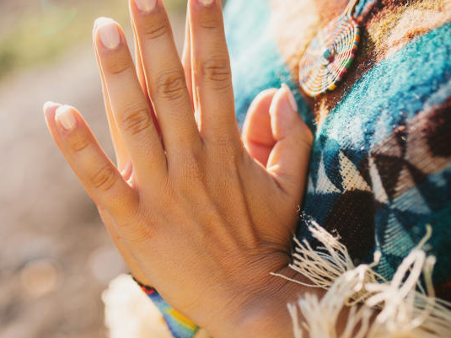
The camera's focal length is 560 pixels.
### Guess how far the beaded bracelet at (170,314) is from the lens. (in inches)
~12.2 in

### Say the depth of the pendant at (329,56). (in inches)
~9.9 in

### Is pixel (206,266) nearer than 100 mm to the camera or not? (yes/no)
No

